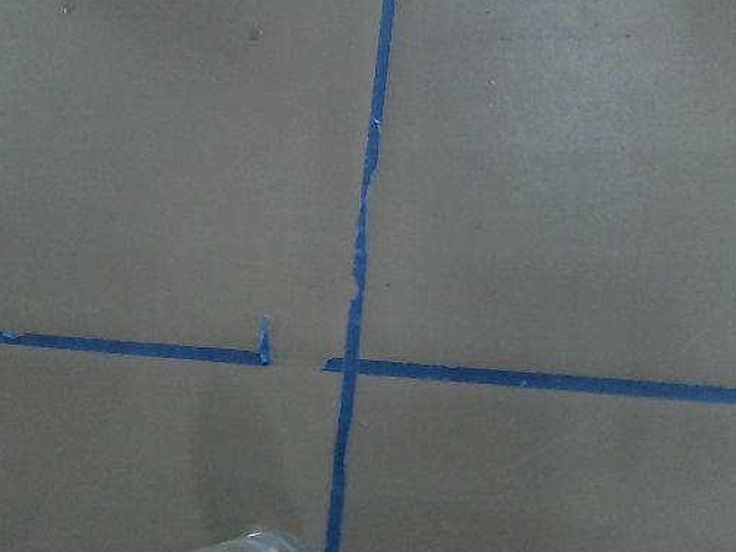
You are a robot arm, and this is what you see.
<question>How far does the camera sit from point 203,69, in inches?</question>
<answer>roughly 20.9 inches</answer>
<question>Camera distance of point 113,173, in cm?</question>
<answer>roughly 52.7 centimeters</answer>
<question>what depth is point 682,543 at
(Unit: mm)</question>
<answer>roughly 391 millimeters</answer>
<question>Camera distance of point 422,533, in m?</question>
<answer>roughly 0.421 meters</answer>
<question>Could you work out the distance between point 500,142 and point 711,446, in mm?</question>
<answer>roughly 232 millimeters</answer>
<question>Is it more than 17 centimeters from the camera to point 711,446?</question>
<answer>yes</answer>
